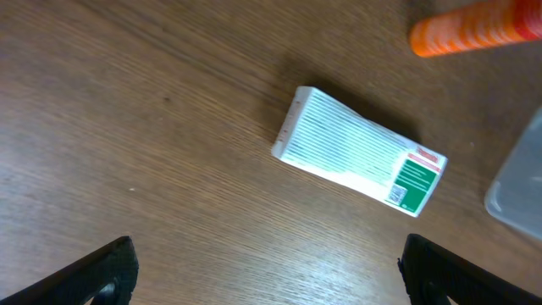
Q: lateral offset of the white Panadol box at (332,143) from the end effector's fingertips. Use centimetres. Digits only. Positive means left.
Answer:
-4
fingertips to the white Panadol box at (332,143), forward component along the tool axis only? Use centimetres. Digits only.
Answer:
9
how far from the orange Redoxon tube at (495,22) are the gripper tips right now
Use centimetres. Digits only.
Answer:
17
